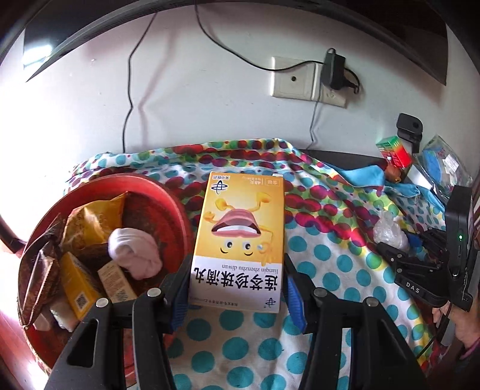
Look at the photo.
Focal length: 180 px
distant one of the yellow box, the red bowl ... the red bowl
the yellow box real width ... 0.05m
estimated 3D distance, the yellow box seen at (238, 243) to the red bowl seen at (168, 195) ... 0.16m
